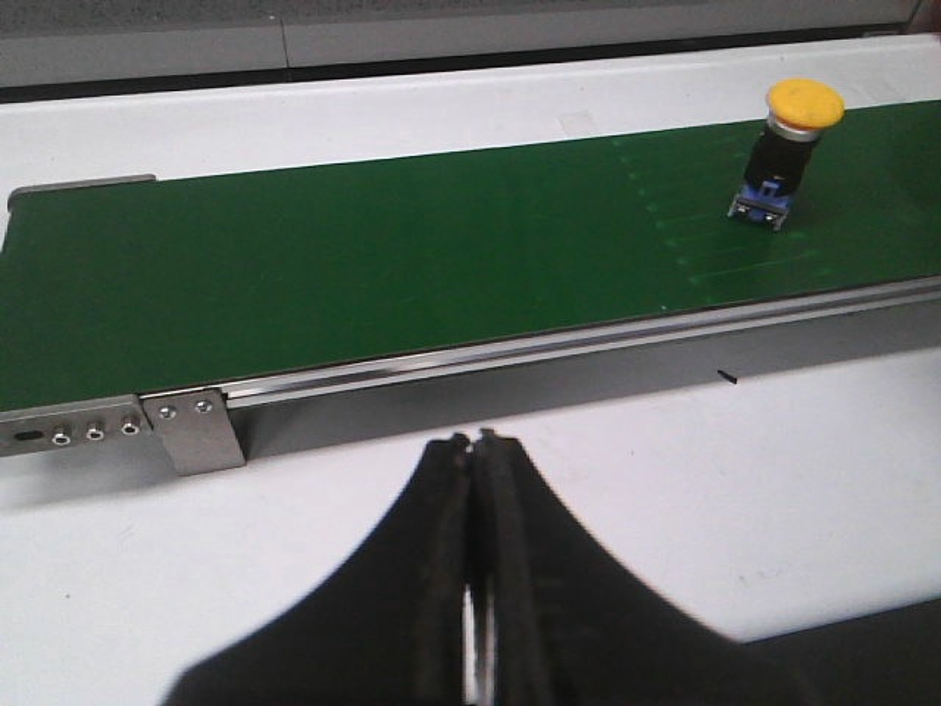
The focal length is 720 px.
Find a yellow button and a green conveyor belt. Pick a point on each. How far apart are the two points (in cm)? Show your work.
Yellow button: at (804, 103), depth: about 36.4 cm
Green conveyor belt: at (158, 286), depth: about 36.7 cm
Difference across the image: about 33.8 cm
Depth difference = 36.7 - 36.4 = 0.3 cm
Distance = sqrt(difference across the image^2 + depth difference^2) = sqrt(33.8^2 + 0.3^2) = 33.8 cm
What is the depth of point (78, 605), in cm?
33.2
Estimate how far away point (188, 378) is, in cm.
33.2
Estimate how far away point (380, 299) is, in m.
0.368
